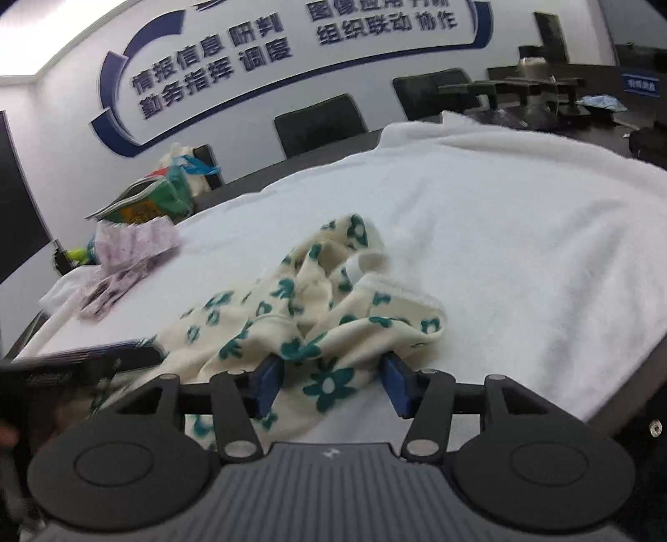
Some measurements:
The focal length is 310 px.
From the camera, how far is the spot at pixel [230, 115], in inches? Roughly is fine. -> 88 in.
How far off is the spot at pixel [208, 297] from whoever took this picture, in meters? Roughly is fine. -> 0.32 m.
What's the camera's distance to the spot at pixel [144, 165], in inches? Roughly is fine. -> 90 in.
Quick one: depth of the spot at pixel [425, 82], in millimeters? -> 1385 mm.
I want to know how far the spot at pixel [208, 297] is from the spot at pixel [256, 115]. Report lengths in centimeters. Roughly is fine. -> 249 cm.
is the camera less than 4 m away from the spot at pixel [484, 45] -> Yes.
